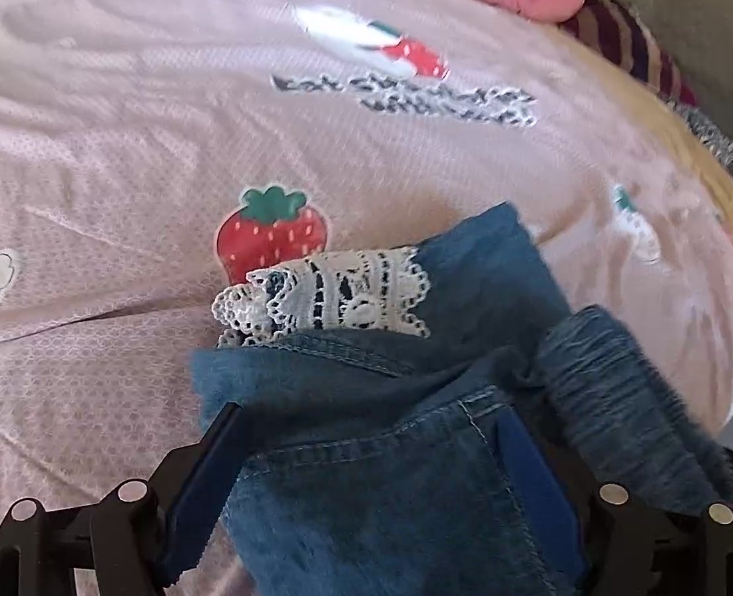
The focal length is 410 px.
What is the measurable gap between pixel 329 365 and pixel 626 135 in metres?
0.50

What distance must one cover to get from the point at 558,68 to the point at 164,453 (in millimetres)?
612

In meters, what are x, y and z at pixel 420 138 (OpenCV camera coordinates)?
(0.038, -0.114, 0.275)

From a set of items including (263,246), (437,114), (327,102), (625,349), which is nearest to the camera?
(625,349)

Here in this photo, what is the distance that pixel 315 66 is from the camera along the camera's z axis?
11.50 inches

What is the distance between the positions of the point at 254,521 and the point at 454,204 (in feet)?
0.69

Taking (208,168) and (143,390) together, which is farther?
(208,168)

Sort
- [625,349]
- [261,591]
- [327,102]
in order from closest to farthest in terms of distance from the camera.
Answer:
[261,591] → [625,349] → [327,102]

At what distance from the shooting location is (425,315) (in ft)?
0.53

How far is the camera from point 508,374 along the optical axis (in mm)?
145

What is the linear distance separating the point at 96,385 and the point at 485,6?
0.72 meters

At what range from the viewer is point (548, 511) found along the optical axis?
7.4 cm

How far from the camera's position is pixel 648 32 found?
2.568ft

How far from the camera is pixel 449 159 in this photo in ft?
0.90

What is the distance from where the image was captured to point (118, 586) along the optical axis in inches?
1.71

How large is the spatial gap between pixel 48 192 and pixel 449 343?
0.724 ft

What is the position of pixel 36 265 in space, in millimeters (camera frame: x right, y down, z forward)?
(-160, -17, 151)

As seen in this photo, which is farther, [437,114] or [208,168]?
[437,114]

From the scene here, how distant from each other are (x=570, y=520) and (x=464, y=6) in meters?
0.66

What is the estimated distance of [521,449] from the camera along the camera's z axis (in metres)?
0.10

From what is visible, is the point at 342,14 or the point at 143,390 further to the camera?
the point at 342,14

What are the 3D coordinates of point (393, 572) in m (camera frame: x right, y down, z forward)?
(0.007, 0.076, 0.095)

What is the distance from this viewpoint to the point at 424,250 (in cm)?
17.4
